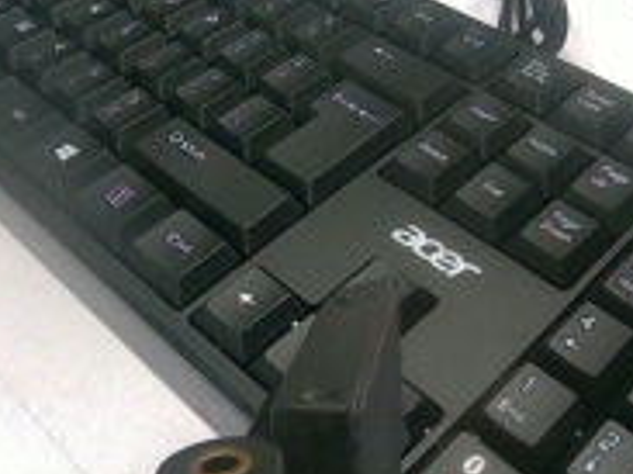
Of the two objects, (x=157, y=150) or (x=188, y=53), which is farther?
(x=188, y=53)

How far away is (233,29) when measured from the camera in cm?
23.1

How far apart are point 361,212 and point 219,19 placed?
0.090 metres

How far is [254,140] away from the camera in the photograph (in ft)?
0.645

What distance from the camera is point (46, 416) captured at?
0.571 ft

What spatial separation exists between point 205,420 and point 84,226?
57 mm

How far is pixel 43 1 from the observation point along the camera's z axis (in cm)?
25.7

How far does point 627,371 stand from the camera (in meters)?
0.136

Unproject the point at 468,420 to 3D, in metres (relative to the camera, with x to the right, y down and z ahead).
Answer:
(0.028, 0.034, 0.137)

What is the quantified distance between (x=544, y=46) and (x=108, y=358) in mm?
148

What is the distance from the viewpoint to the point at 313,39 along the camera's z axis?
0.221 meters

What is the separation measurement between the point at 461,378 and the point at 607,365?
0.093 feet

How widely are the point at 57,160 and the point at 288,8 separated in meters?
0.080

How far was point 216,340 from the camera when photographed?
162 millimetres

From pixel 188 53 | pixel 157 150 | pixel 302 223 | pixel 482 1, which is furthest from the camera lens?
pixel 482 1

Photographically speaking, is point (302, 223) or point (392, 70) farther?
point (392, 70)

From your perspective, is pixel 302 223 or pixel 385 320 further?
pixel 302 223

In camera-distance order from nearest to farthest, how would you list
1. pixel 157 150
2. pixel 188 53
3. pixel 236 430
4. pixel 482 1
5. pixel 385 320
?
pixel 385 320 < pixel 236 430 < pixel 157 150 < pixel 188 53 < pixel 482 1

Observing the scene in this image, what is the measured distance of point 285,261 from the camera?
17.2cm

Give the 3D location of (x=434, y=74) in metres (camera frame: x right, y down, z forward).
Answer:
(0.032, -0.043, 0.201)

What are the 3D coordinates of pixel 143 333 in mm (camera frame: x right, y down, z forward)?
(-37, 22, 176)

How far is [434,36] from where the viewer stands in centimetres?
21.5

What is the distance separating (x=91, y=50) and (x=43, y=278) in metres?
0.074
